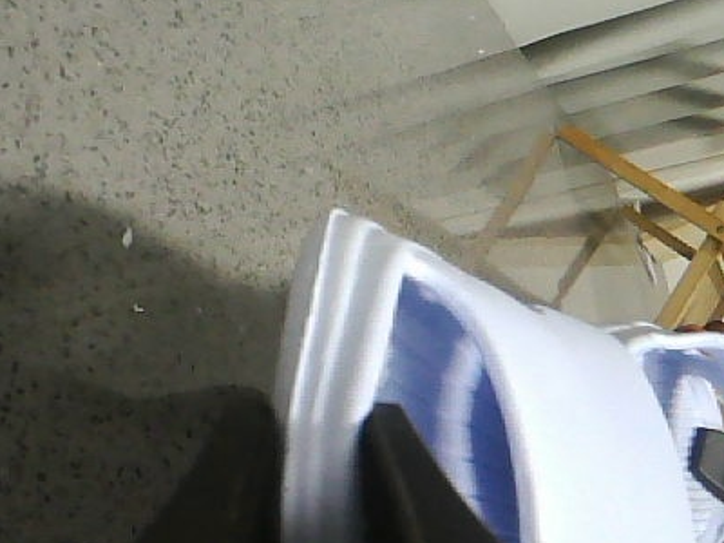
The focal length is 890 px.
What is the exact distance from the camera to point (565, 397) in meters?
0.149

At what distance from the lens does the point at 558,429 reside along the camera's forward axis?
144 millimetres

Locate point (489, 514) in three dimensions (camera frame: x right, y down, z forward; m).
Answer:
(0.022, 0.041, 0.157)

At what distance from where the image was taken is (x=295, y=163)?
13.22 inches

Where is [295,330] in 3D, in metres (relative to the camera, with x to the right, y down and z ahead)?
(-0.009, 0.008, 0.119)

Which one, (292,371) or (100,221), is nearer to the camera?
(292,371)

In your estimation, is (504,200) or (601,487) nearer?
(601,487)

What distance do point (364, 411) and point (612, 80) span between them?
0.966 meters

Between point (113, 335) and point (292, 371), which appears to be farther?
point (113, 335)

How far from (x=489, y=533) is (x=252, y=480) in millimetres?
24

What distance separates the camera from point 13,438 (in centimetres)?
18.1

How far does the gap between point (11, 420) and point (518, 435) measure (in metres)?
0.104

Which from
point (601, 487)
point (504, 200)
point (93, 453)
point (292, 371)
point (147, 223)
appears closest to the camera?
point (292, 371)

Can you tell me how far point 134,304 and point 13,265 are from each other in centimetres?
4.2

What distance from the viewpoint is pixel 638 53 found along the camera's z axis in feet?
3.093

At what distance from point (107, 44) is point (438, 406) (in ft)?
0.466

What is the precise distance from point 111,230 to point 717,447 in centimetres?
31.2

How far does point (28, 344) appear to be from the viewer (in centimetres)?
18.9

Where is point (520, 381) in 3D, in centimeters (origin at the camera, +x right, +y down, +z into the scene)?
(2.4, 1.7, 14.1)

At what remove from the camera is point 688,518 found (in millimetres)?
163

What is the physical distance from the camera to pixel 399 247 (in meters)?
0.141

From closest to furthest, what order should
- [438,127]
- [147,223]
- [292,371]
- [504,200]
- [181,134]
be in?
[292,371]
[147,223]
[181,134]
[438,127]
[504,200]

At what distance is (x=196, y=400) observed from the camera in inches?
9.63
